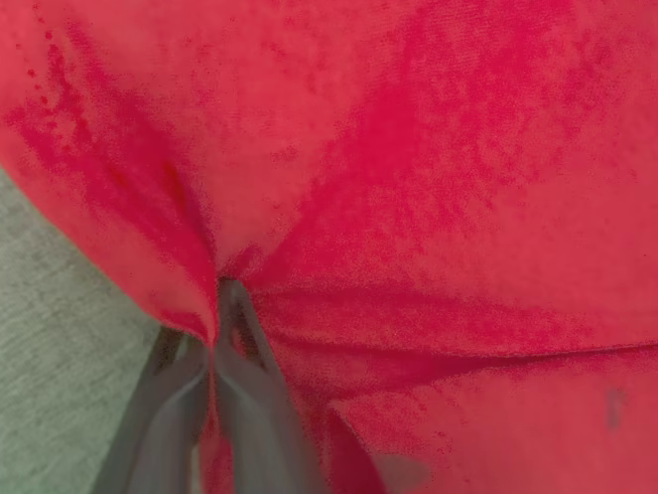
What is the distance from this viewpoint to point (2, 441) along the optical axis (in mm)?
80

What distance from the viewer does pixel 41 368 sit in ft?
0.272

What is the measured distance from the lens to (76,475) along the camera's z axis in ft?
0.272

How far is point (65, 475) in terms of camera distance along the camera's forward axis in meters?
0.082

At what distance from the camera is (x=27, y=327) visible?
0.083 m

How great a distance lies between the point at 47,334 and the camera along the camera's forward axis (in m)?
0.084

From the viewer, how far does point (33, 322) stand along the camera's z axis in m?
0.083

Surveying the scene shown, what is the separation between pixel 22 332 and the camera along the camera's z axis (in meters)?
0.082
